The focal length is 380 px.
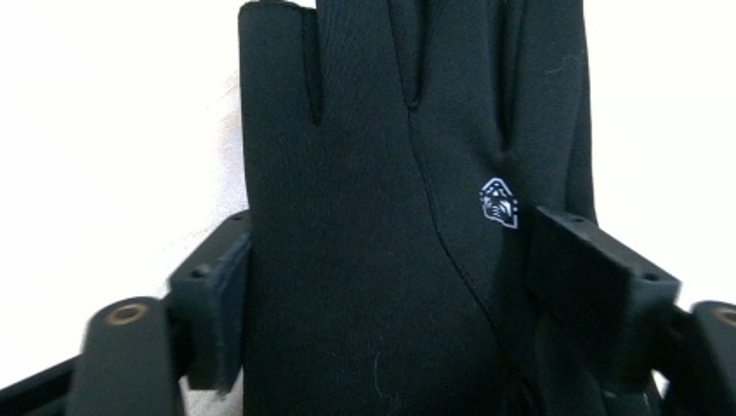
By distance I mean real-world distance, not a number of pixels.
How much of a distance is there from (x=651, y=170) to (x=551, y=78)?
58 millimetres

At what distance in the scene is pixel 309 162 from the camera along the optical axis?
8.6 cm

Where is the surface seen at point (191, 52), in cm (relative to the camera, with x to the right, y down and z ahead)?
(-5.9, -5.2, 12.6)

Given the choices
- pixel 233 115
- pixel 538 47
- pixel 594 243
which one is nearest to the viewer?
pixel 594 243

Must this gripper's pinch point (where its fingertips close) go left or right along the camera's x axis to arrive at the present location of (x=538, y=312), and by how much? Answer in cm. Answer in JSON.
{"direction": "right", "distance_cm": 3.2}

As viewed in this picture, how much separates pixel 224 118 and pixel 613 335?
11.6 centimetres

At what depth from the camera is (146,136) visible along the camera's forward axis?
11.6 centimetres

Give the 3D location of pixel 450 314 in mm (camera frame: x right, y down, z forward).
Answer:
(19, 24, 86)

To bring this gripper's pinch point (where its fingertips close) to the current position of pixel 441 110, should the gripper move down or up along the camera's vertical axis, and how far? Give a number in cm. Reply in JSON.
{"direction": "up", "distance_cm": 3.2}

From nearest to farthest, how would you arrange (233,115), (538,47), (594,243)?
1. (594,243)
2. (538,47)
3. (233,115)

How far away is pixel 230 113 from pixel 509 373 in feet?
0.355

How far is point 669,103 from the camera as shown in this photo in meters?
0.133

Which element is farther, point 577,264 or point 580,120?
point 580,120

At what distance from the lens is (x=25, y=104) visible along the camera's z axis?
11.6cm

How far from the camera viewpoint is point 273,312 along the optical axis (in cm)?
8.2

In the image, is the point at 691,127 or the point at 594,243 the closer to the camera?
the point at 594,243

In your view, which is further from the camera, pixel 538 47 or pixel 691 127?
pixel 691 127

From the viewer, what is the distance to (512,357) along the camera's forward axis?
8.7 cm

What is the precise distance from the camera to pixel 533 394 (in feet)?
0.279

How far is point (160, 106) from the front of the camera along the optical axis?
119 mm

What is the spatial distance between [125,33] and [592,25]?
0.168 meters

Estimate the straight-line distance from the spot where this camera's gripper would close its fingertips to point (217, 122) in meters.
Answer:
0.067

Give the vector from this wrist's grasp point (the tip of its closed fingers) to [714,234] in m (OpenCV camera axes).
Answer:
(0.101, 0.001, 0.006)

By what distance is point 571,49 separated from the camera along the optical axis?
0.099 metres

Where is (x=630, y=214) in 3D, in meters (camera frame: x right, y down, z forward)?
(0.079, 0.002, 0.113)

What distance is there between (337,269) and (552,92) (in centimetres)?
7.1
